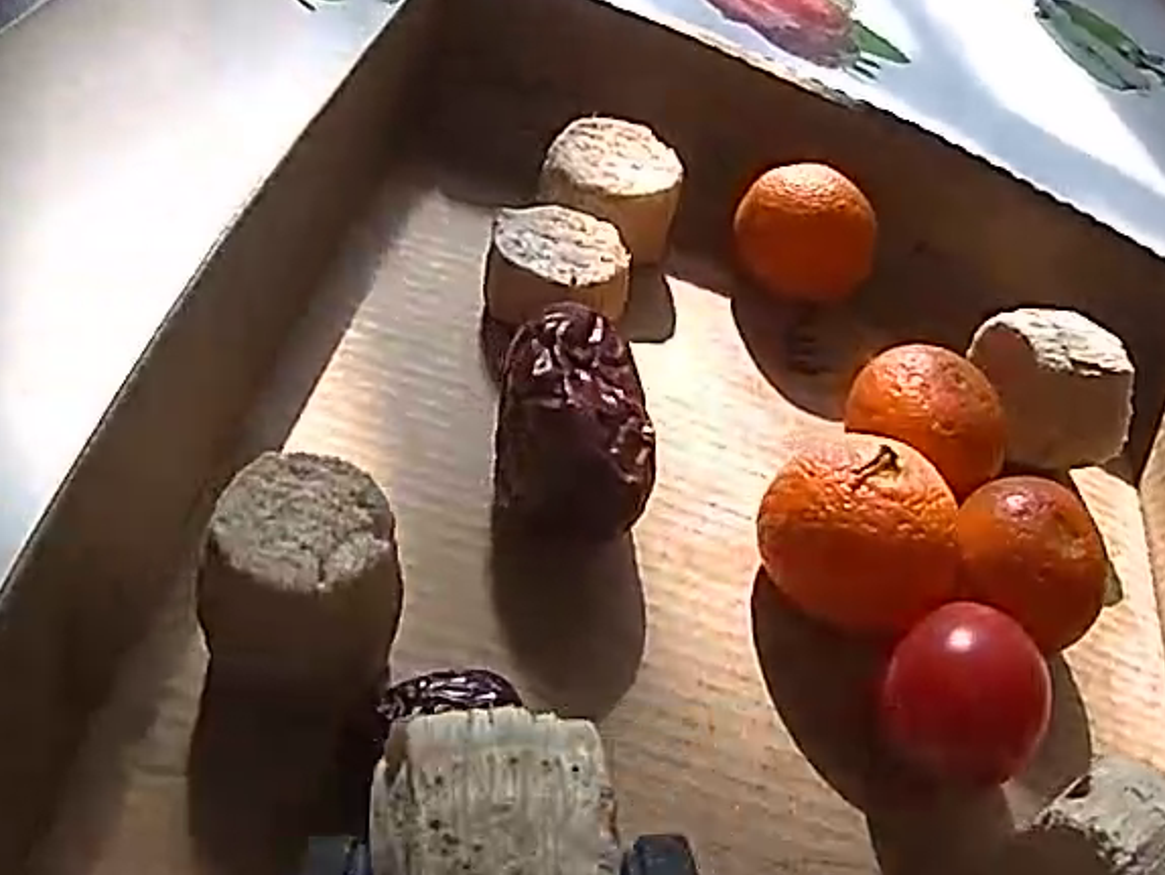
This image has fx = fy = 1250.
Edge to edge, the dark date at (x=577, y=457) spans 2.5cm.
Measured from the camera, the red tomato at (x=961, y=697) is 18.2cm away.
